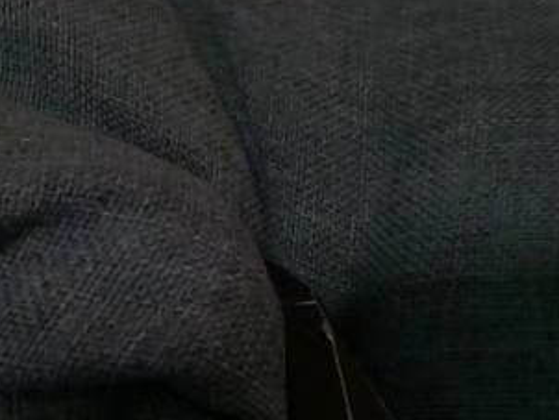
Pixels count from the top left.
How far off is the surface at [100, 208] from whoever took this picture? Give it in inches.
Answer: The surface at [100, 208] sits about 2.5 in away.
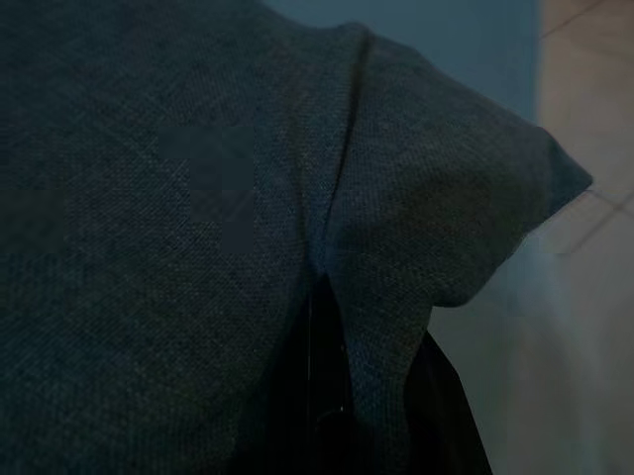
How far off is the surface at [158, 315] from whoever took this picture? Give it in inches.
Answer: The surface at [158, 315] sits about 2.9 in away.
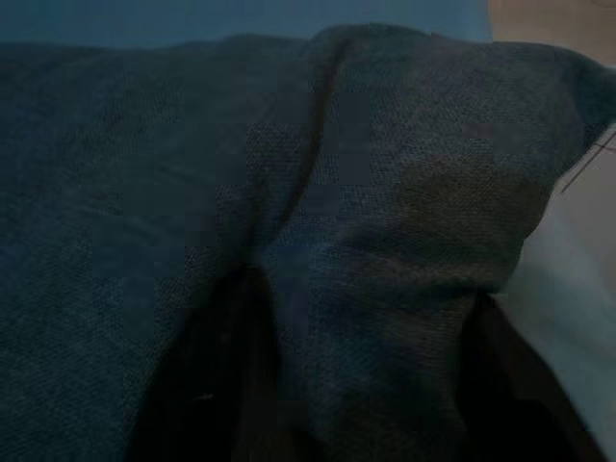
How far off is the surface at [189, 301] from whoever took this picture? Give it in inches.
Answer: The surface at [189, 301] sits about 3.2 in away.
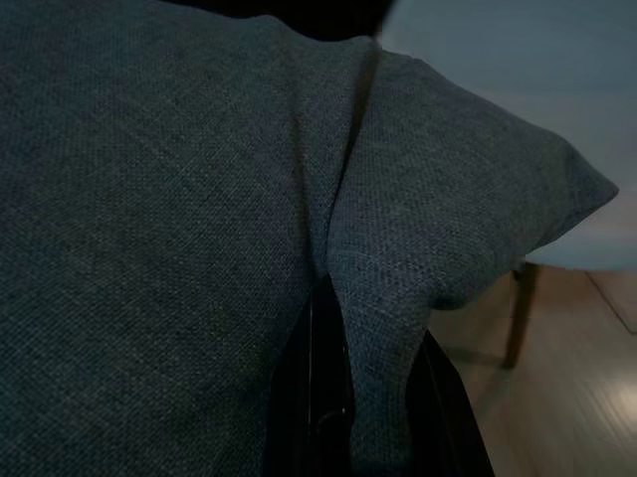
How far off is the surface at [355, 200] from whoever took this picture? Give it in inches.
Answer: The surface at [355, 200] sits about 3.7 in away.
